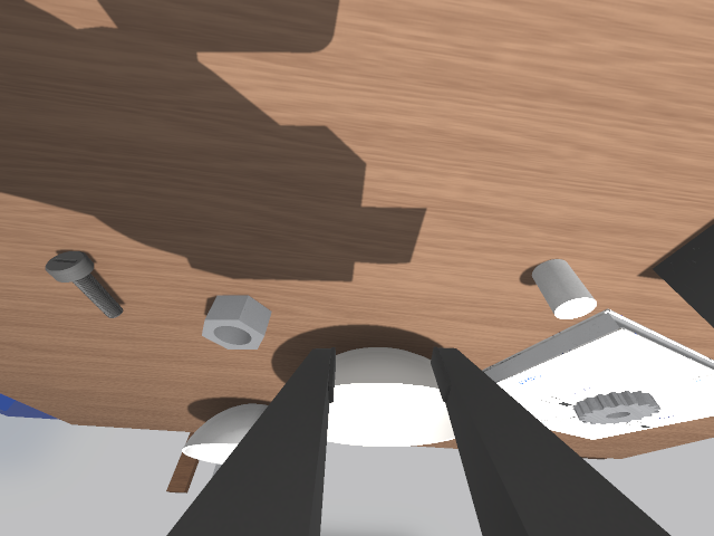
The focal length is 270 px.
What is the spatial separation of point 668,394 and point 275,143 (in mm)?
321

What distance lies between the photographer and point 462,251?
12.6cm

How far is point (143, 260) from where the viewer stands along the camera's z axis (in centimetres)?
13.6

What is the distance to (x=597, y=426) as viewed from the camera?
264 mm

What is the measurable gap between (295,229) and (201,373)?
0.193 meters

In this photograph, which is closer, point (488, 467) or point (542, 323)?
point (488, 467)

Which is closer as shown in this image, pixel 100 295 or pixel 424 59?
pixel 424 59

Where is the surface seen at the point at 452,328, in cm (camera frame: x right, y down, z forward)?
(6.1, 3.9, 17.2)

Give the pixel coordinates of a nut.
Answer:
(239, 316)

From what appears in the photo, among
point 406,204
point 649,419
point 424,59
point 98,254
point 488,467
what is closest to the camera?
point 488,467

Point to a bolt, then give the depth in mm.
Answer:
(80, 275), 128 mm

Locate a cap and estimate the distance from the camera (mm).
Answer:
(562, 289), 116 mm

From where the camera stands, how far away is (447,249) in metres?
0.125

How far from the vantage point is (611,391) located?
0.666 ft

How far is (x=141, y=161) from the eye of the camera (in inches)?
3.89

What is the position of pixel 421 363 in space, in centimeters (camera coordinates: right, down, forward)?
(3.8, 5.6, 15.7)

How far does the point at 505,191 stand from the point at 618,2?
5.2cm

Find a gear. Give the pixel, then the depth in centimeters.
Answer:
(614, 403), 20.2 centimeters

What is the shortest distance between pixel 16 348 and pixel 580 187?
15.06 inches

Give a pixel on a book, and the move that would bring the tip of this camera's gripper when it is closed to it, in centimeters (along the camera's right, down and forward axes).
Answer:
(607, 370), offset (15.8, 4.0, 9.2)

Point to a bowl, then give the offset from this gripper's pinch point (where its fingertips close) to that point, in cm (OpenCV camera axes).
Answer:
(386, 404), offset (1.8, 9.5, 15.4)

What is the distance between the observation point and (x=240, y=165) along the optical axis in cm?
9.9

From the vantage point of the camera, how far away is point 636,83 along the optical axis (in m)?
0.078
